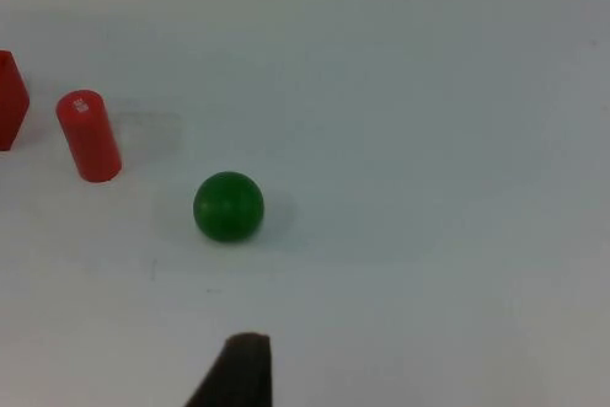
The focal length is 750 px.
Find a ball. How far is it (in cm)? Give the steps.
Position in the image: (229, 205)
Edge pixels: (228, 171), (228, 242)
Apparent size = 242 − 171 = 71 px
Real size ≈ 4.4 cm
Distance from the camera = focal length × real size / apparent size = 750 × 4.4 / 71 = 46.5 cm
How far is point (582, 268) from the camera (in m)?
0.460
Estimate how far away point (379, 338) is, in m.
0.429
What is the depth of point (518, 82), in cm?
56.8
